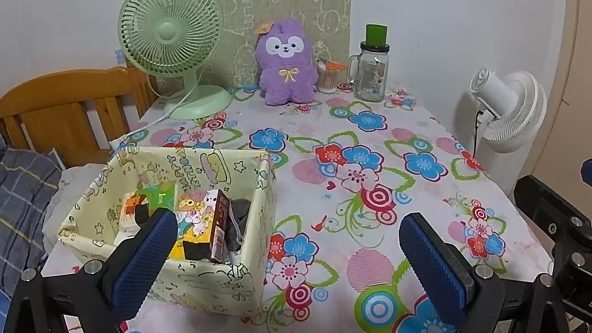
[request] The green desk fan vs the pale yellow fabric box, which is nearer the lens?
[reply] The pale yellow fabric box.
[request] Estimate the camera's range to the green lid.
[reply] Approx. 571mm.
[request] How far off is the green desk fan located at 171,19 from the purple plush toy located at 284,50?
[reply] Approx. 278mm.
[request] How wide does the purple plush toy measure?
[reply] Approx. 124mm.
